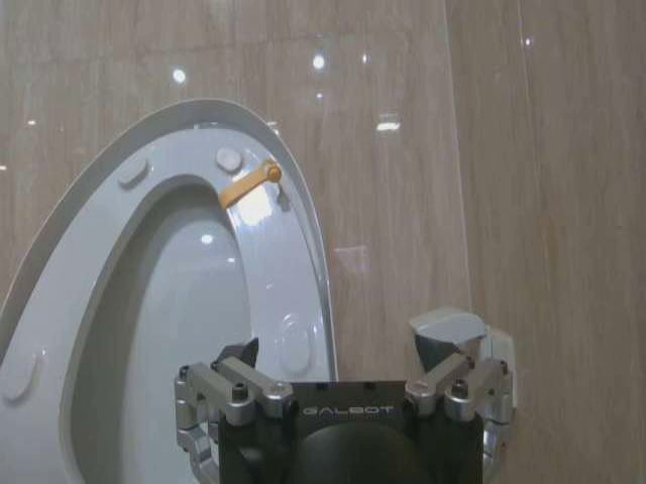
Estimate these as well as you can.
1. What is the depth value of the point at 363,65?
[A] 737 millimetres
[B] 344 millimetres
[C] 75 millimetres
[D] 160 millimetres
[A] 737 millimetres
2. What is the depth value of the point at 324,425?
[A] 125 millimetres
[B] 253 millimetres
[A] 125 millimetres
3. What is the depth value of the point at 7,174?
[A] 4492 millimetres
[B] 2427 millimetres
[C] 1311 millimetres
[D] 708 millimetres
[D] 708 millimetres
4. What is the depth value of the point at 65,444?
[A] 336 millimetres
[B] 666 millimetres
[A] 336 millimetres
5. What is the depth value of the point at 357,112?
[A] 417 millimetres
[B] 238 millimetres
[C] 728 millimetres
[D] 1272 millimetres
[C] 728 millimetres
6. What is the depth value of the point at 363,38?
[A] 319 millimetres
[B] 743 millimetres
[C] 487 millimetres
[B] 743 millimetres
